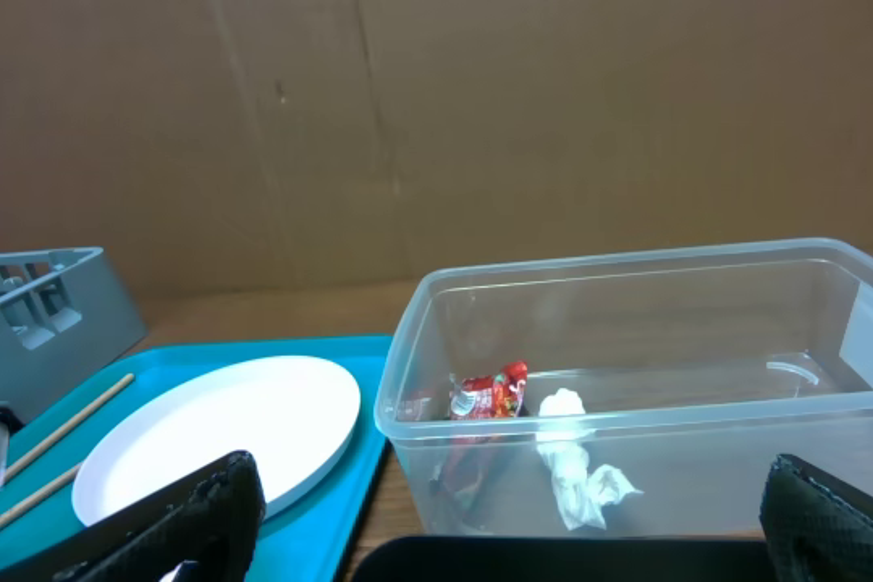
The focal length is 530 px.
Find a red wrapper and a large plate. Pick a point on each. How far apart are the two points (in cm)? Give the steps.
Red wrapper: pixel (490, 393), depth ≈ 39.4 cm
Large plate: pixel (225, 427), depth ≈ 40.8 cm
Difference in the image plane ≈ 21.0 cm
Depth difference = 40.8 - 39.4 = 1.4 cm
Straight-line distance = sqrt(difference in the image plane^2 + depth difference^2) = sqrt(21.0^2 + 1.4^2) = 21.0 cm
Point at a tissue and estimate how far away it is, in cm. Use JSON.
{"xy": [571, 461], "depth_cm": 26.5}
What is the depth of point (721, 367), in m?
0.429
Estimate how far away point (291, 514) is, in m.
0.329
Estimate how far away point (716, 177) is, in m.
0.588
